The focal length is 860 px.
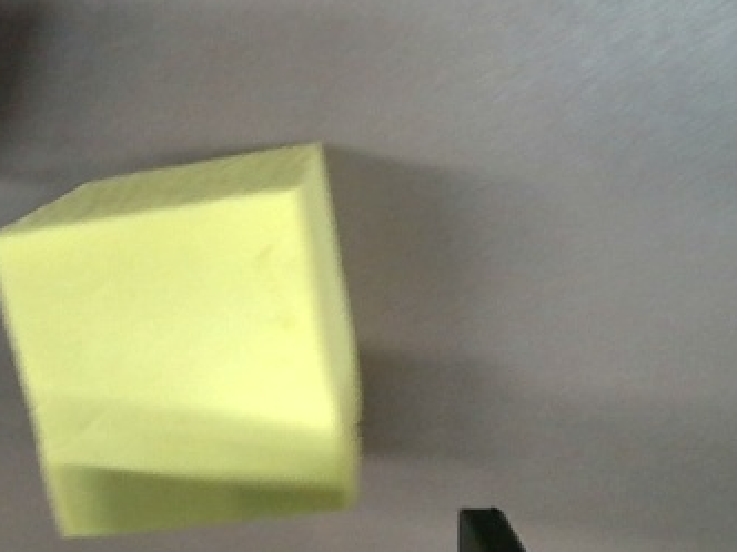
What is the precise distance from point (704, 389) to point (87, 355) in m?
0.147

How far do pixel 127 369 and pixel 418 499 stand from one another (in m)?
0.101

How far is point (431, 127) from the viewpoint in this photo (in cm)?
20.2

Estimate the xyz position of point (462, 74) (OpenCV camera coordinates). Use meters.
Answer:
(0.021, -0.047, 0.199)

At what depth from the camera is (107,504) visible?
16.3 centimetres

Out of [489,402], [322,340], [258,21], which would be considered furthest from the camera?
[489,402]

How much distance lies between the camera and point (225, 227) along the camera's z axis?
5.85 inches

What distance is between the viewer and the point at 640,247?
0.688 ft

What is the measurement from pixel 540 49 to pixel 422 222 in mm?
48

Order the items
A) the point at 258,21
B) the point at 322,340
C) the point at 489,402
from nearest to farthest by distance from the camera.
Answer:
the point at 322,340
the point at 258,21
the point at 489,402

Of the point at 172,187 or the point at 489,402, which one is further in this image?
the point at 489,402

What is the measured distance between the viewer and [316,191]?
0.583 feet

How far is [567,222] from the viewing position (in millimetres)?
208

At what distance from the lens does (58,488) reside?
6.41 inches

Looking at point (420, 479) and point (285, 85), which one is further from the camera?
point (420, 479)

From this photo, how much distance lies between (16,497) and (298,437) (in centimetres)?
11.5

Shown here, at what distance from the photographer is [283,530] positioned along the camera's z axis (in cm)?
23.2

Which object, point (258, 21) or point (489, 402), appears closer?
point (258, 21)

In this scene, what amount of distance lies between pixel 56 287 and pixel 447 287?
0.319 ft

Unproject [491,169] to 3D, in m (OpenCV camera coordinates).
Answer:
(0.028, -0.025, 0.205)

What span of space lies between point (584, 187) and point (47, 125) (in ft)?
0.427

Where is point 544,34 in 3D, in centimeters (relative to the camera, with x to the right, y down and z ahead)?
(4.0, -5.5, 19.6)

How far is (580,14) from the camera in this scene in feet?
0.641
